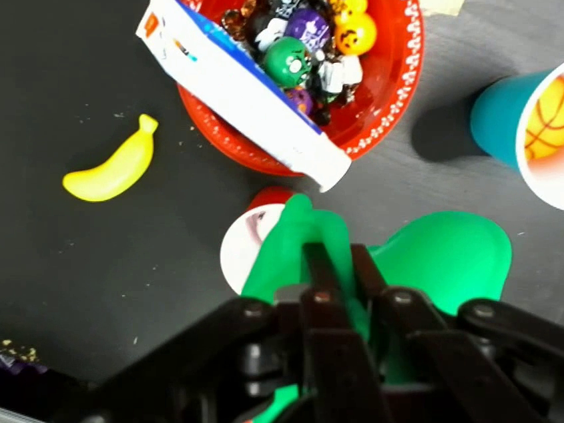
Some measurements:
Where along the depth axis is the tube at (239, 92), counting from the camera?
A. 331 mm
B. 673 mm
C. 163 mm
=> A. 331 mm
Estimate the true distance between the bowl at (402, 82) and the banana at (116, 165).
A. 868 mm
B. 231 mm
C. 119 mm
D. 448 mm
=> B. 231 mm
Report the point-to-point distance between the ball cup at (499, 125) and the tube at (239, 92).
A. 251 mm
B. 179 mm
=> B. 179 mm
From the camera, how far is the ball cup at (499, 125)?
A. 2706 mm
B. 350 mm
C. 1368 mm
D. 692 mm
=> B. 350 mm
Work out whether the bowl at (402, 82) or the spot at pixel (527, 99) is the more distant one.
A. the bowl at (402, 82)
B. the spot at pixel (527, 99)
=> A. the bowl at (402, 82)
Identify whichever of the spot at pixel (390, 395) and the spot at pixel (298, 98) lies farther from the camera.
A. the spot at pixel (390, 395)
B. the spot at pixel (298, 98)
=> B. the spot at pixel (298, 98)
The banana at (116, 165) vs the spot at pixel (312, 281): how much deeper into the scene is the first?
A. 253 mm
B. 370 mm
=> A. 253 mm
